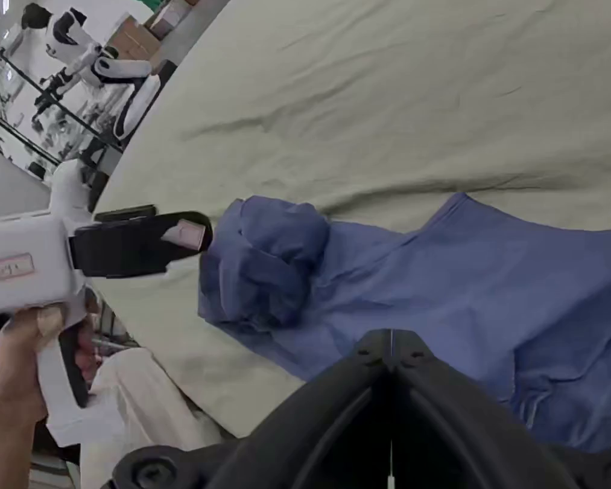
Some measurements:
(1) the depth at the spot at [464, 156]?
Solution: Roughly 275 millimetres.
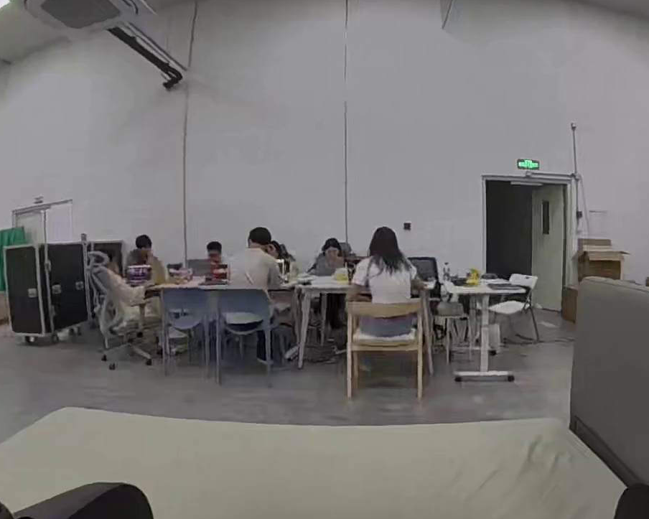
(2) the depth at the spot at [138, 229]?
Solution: Roughly 6416 millimetres.
